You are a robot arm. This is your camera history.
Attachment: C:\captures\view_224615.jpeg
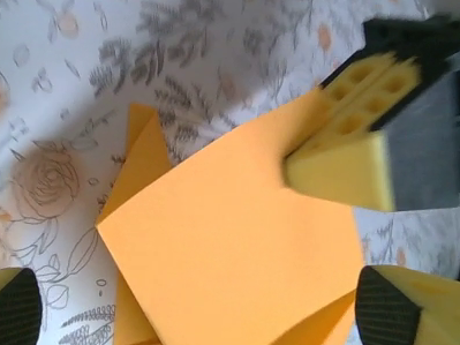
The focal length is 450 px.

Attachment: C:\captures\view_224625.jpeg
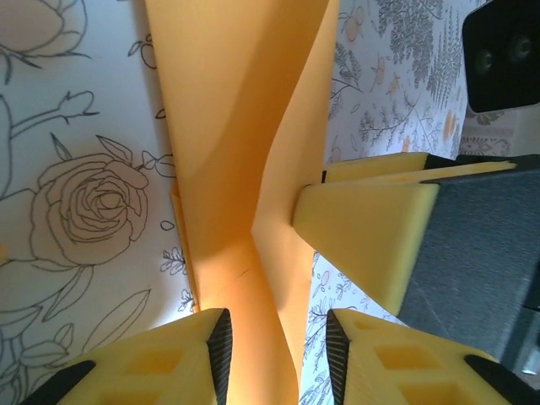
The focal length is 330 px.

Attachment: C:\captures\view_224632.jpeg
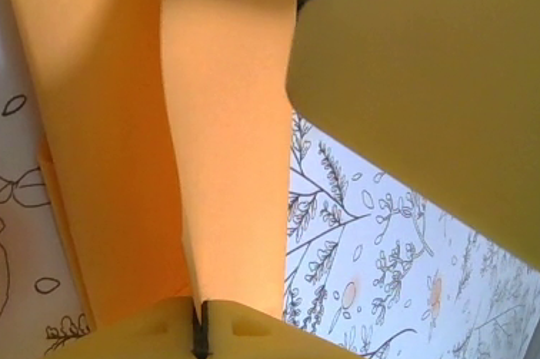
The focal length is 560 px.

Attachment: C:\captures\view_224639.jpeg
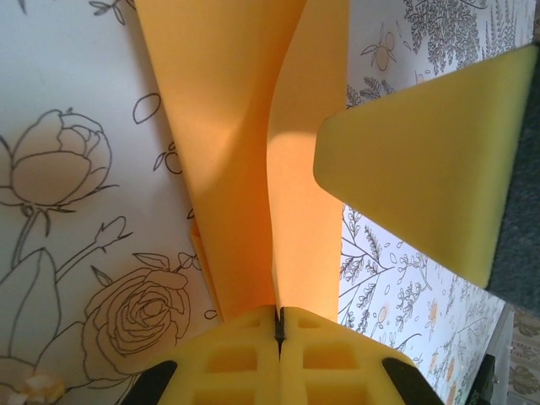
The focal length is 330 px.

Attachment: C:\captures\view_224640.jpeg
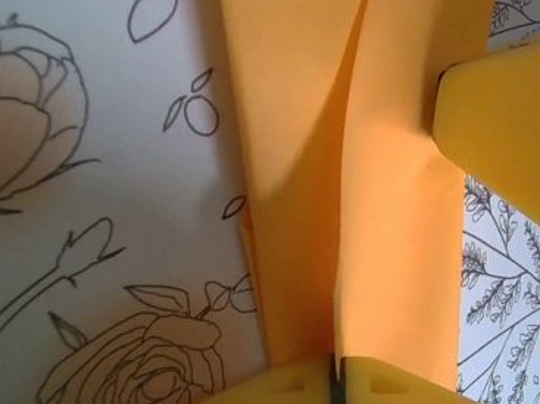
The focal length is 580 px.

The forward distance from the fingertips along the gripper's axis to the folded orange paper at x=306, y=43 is 1.2 cm.
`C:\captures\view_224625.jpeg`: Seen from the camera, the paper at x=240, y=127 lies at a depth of 10.3 cm.
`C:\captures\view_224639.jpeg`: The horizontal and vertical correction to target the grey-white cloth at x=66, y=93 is 4.1 cm left and 6.4 cm up.
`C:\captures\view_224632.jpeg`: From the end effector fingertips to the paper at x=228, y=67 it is 4.4 cm.
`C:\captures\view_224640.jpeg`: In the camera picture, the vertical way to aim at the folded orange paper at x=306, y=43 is up.
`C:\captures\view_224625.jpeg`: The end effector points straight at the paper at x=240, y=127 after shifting 1.2 cm left and 4.8 cm up.
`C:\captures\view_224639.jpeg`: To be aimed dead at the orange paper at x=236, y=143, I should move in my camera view up.
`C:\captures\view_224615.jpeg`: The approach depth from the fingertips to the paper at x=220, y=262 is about 5.9 cm.
